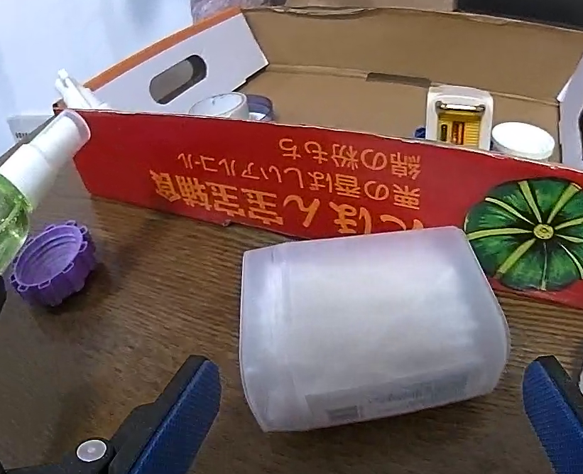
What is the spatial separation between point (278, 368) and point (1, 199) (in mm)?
116

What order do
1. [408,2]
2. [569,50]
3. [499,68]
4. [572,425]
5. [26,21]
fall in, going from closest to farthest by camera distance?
[572,425], [569,50], [499,68], [408,2], [26,21]

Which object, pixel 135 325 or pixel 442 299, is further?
pixel 135 325

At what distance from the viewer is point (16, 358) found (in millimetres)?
187

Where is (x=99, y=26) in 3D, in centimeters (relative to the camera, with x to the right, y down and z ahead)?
(-37.1, -37.7, 68.4)

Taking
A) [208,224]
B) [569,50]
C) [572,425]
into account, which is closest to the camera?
[572,425]

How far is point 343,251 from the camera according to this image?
5.95 inches

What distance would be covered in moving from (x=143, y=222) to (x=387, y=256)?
0.163 metres

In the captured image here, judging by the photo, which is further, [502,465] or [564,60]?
[564,60]

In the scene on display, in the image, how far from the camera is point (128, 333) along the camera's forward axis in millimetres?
191

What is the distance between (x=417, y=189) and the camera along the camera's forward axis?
157 mm

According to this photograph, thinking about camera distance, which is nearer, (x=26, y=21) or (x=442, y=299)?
(x=442, y=299)

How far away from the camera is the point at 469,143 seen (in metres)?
0.196

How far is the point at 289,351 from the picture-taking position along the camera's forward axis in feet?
0.403

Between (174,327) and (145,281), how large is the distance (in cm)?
3.8

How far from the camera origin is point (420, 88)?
341 millimetres

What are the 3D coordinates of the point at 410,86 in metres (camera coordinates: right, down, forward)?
(0.097, -0.129, 0.345)

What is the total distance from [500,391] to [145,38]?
0.726m

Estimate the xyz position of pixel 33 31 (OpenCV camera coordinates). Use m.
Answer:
(-0.594, -0.440, 0.768)

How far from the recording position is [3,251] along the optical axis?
0.434 feet

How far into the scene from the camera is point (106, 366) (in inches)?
7.00

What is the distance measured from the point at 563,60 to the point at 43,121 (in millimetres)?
1081

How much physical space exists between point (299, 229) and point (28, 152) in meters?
0.126
